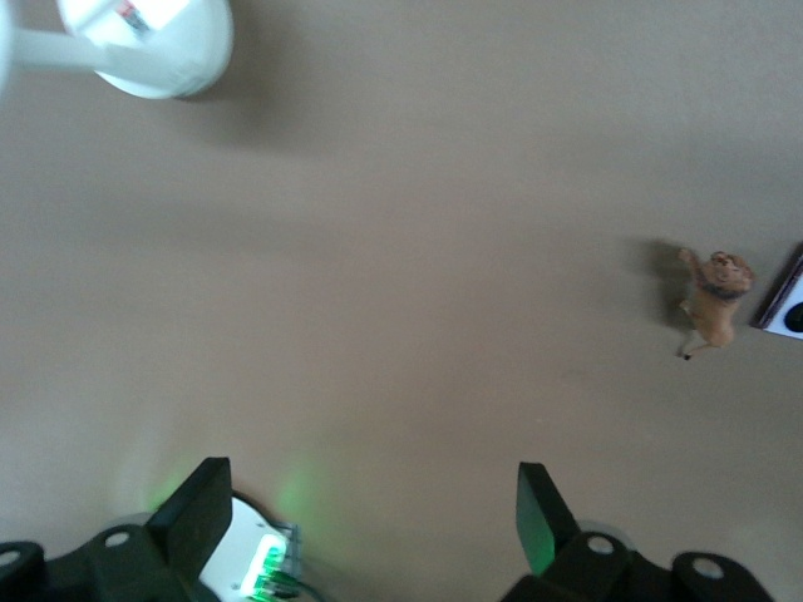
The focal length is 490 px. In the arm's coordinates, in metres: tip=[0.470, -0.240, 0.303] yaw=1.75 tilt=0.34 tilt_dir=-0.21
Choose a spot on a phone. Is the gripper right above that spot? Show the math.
Phone: at (784, 294)
Going straight down, the gripper lands at: (437, 241)
Error right in the picture: about 0.300 m
Error up in the picture: about -0.038 m
Picture right, in the arm's axes = (cos(yaw), sin(yaw)) = (cos(1.75), sin(1.75)) = (-0.178, 0.984)
Picture up, in the arm's axes = (-sin(yaw), cos(yaw)) = (-0.984, -0.178)
Move = error right * picture right + error up * picture up = 0.300 * (-0.178, 0.984) + (-0.038) * (-0.984, -0.178) = (-0.016, 0.302) m
New position = tip + move = (0.470, -0.240) + (-0.016, 0.302) = (0.454, 0.062) m
Length of the move = sqrt((-0.016)^2 + 0.302^2) = 0.302 m
Lined up (within 0.02 m)? 0.302 >= 0.02, so no
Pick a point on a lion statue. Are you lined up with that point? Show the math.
Lion statue: at (717, 294)
Going straight down, the gripper lands at: (437, 241)
Error right in the picture: about 0.220 m
Error up in the picture: about -0.021 m
Picture right, in the arm's axes = (cos(yaw), sin(yaw)) = (cos(1.75), sin(1.75)) = (-0.178, 0.984)
Picture up, in the arm's axes = (-sin(yaw), cos(yaw)) = (-0.984, -0.178)
Move = error right * picture right + error up * picture up = 0.220 * (-0.178, 0.984) + (-0.021) * (-0.984, -0.178) = (-0.018, 0.220) m
New position = tip + move = (0.470, -0.240) + (-0.018, 0.220) = (0.452, -0.020) m
Length of the move = sqrt((-0.018)^2 + 0.220^2) = 0.221 m
Lined up (within 0.02 m)? 0.221 >= 0.02, so no
